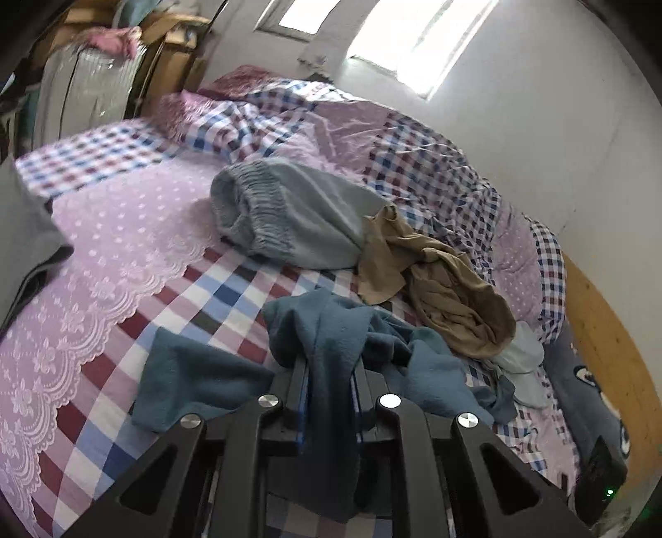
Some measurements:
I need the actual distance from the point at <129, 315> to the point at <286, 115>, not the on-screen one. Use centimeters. 69.9 centimeters
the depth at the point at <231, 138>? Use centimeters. 45.9 centimeters
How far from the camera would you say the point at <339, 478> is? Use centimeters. 9.0 centimeters
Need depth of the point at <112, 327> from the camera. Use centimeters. 14.3 centimeters
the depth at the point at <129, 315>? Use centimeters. 15.9 centimeters
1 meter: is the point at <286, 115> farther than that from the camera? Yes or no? no
